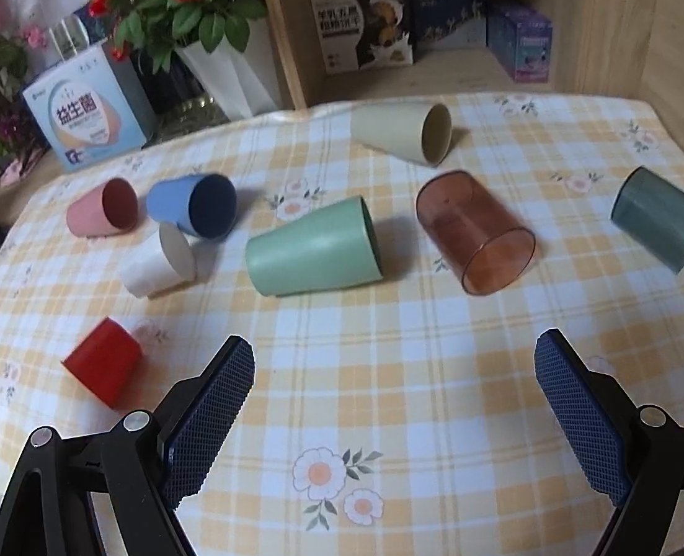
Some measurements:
From this vantage point, how far off is point 588,361, in inches? Format: JSON
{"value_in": 9.6}

From this vantage point, how far off is point 536,158, in inches? Format: JSON
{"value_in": 15.2}

From this vantage point, how far off is point 129,113, in inches? Format: JSON
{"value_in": 24.0}

From this vantage point, how far off is point 167,327, in inches? Format: JSON
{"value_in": 13.7}

From this vantage point, how far off is point 267,174, in inches? Format: JSON
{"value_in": 18.1}

